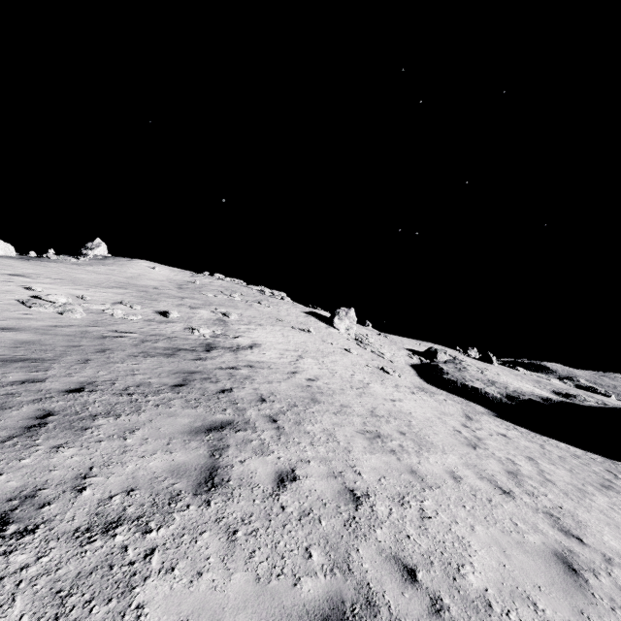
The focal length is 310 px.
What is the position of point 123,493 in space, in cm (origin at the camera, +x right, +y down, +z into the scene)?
(-223, 218, 371)

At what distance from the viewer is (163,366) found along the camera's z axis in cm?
985

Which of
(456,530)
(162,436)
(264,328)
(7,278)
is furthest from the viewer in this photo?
(264,328)

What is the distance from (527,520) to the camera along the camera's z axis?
5547 mm

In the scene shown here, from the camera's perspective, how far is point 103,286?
73.0 feet

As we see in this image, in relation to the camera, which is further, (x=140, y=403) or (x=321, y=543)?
(x=140, y=403)

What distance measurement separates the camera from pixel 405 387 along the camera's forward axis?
67.9 ft

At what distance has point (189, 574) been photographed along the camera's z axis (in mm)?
2850

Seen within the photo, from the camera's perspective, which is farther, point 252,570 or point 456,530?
point 456,530

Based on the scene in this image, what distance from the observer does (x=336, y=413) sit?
9.10 meters

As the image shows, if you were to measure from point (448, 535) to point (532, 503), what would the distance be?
11.3 ft

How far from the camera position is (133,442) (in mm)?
4848

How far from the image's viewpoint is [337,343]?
2973 centimetres

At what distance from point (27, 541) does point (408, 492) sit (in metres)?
5.06

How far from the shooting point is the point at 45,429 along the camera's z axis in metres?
4.72

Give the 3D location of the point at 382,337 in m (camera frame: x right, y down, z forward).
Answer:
(10.51, 3.88, 45.16)

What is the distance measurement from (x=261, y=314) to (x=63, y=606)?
1119 inches

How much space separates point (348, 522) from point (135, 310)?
60.3ft

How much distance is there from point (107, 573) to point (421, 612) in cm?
290

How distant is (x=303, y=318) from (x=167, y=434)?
29863 millimetres

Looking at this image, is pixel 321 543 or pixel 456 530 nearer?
pixel 321 543

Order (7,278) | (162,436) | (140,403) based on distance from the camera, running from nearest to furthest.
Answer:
(162,436)
(140,403)
(7,278)

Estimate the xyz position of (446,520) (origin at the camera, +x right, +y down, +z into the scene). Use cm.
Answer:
(209, 323, 477)
